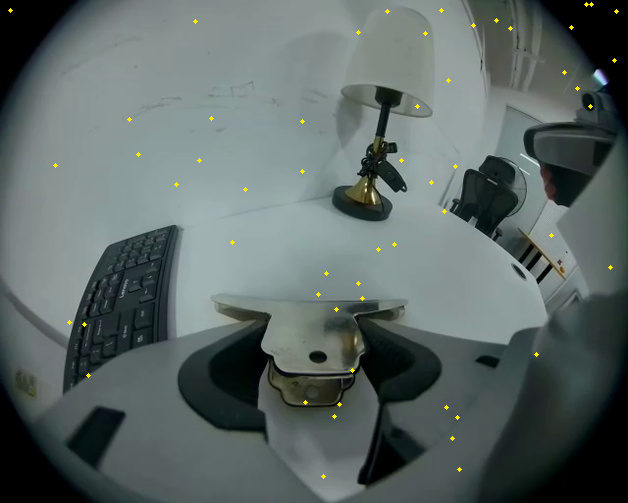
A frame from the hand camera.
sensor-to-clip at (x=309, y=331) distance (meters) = 0.079
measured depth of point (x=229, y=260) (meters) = 0.167
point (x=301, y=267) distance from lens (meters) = 0.175
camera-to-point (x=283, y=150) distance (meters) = 0.229
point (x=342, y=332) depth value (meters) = 0.080
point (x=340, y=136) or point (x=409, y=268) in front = point (x=409, y=268)
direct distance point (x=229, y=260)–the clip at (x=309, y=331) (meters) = 0.139
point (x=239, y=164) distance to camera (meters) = 0.205
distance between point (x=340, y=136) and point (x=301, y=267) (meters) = 0.286
